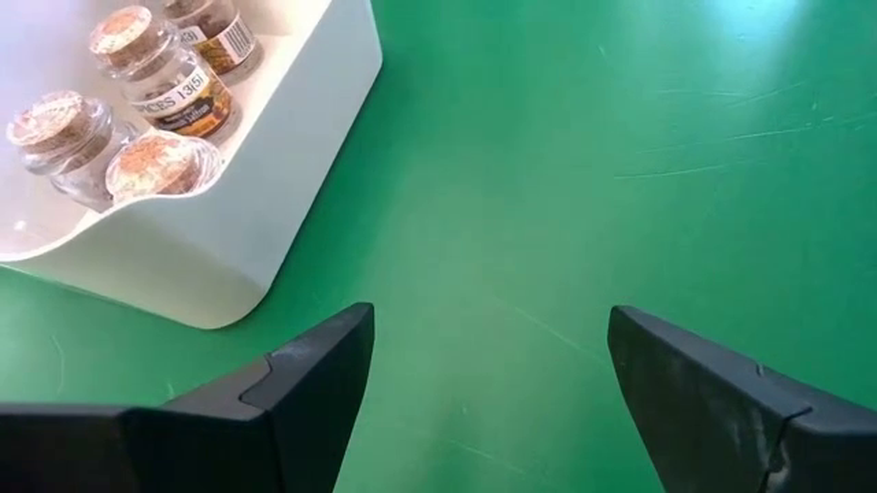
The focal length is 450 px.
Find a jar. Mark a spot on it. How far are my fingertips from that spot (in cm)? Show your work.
Where the fingertips would meet: at (483, 328), depth ≈ 11.0 cm
Jar: at (69, 136), depth ≈ 16.8 cm
Ahead = object depth − fingertip depth = 16.8 − 11.0 = 5.8 cm
Right of the fingertips ≈ -15.3 cm
Down from the fingertips ≈ -6.3 cm
Distance = √(ahead² + right² + down²) = √(5.8² + (-15.3)² + (-6.3)²) = 17.5 cm
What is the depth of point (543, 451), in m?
0.142
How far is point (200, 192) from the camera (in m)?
0.135
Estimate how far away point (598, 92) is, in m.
0.208
